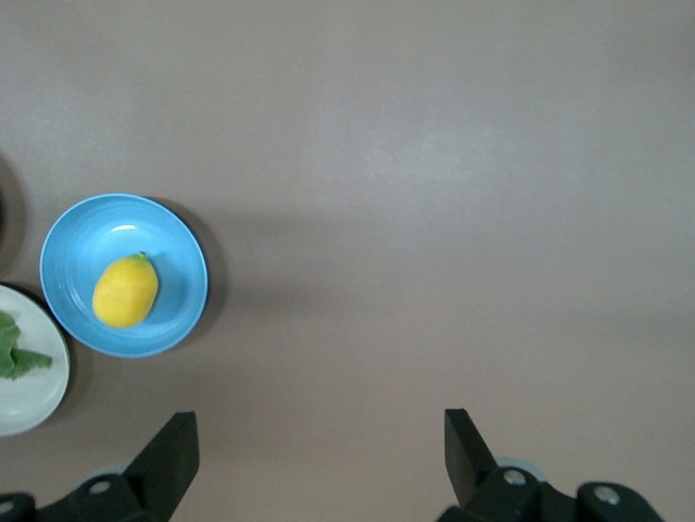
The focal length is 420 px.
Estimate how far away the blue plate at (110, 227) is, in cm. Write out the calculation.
Physical span ≈ 19.3 cm
Edges: (40, 275), (206, 275)
Apparent span = 206 − 40 = 166 px
Depth = focal length × physical span / apparent span = 420 × 19.3 / 166 = 48.8 cm
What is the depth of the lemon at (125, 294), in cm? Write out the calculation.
Physical span ≈ 7.3 cm
Edges: (110, 264), (140, 322)
Apparent span = √((140 − 110)² + (322 − 264)²) = 65 px
Depth = focal length × physical span / apparent span = 420 × 7.3 / 65 = 47.2 cm
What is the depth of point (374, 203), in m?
0.502
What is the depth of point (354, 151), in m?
0.492
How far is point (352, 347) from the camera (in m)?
0.532
